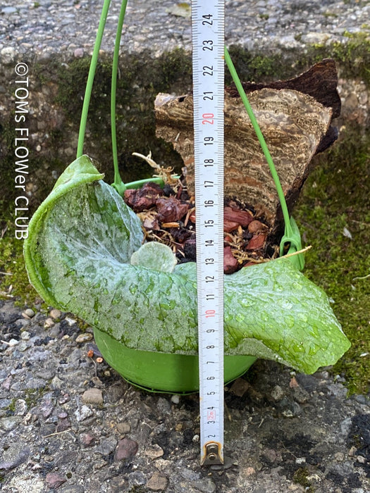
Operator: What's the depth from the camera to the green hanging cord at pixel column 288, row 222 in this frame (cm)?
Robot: Approximately 47.4 cm.
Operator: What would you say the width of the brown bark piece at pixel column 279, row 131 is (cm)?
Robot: It measures about 10.2 cm.
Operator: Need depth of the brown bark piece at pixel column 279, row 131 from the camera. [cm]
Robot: Looks like 50.1 cm.
